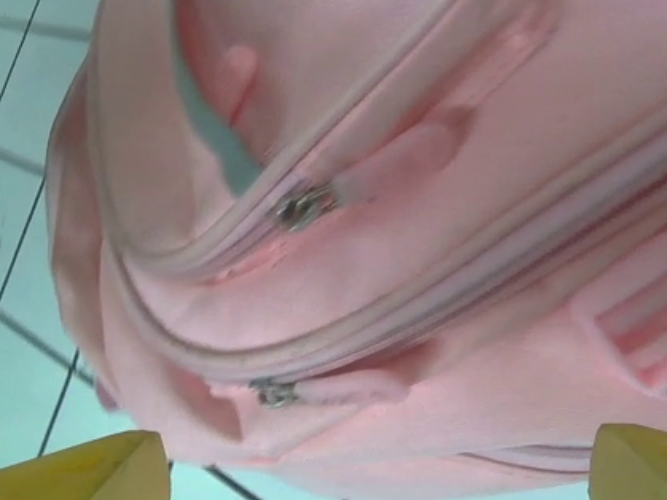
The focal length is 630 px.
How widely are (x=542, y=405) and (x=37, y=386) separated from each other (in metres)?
0.339

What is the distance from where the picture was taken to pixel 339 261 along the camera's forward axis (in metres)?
0.159

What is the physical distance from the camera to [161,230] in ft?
0.606

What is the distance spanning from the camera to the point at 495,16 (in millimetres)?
134

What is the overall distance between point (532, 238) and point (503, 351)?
3.1 cm

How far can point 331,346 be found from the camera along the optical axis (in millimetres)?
158

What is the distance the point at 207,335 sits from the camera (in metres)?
0.180

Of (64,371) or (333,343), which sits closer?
(333,343)

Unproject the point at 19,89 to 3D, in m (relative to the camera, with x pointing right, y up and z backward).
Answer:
(-0.237, 0.121, -0.481)

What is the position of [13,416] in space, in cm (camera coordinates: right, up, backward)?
(-19.9, -10.3, -40.2)

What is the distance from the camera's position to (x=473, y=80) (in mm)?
141

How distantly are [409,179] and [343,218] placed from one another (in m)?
0.020

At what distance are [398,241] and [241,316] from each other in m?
0.051

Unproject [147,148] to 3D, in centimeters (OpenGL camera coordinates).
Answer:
(-5.8, 3.2, -19.8)

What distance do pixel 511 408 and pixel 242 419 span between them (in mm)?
75

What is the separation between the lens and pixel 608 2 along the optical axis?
13.4 centimetres

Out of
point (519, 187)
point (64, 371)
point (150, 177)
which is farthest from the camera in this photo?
point (64, 371)

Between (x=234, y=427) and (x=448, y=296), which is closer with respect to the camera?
(x=448, y=296)

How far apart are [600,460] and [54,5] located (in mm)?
510

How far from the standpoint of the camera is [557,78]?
0.135m

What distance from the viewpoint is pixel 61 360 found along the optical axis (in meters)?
0.387

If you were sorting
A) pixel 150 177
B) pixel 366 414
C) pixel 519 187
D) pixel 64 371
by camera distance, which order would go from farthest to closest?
pixel 64 371, pixel 150 177, pixel 366 414, pixel 519 187

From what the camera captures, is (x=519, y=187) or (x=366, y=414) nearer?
(x=519, y=187)
